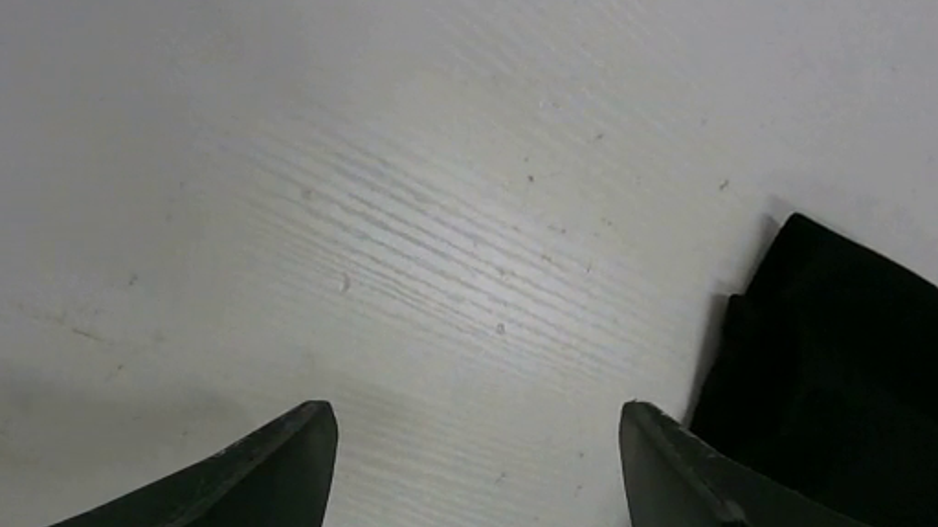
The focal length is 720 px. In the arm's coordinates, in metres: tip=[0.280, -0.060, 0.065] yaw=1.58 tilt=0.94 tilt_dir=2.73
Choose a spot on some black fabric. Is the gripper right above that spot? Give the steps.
Black fabric: pixel (859, 388)
Spot straight below the gripper: (380, 390)
Offset right in the image ≈ 0.179 m
Offset up in the image ≈ -0.009 m
Image right, in the arm's axes = (cos(yaw), sin(yaw)) = (cos(1.58), sin(1.58)) = (-0.009, 1.000)
Image up, in the arm's axes = (-sin(yaw), cos(yaw)) = (-1.000, -0.009)
Move = offset right × image right + offset up × image up = 0.179 × (-0.009, 1.000) + (-0.009) × (-1.000, -0.009) = (0.007, 0.179) m
Goal = tip + move = (0.280, -0.060) + (0.007, 0.179) = (0.287, 0.119) m
Distance to move = √(0.007² + 0.179²) = 0.179 m
Lined up (within 0.02 m)? 0.179 ≥ 0.02, so no
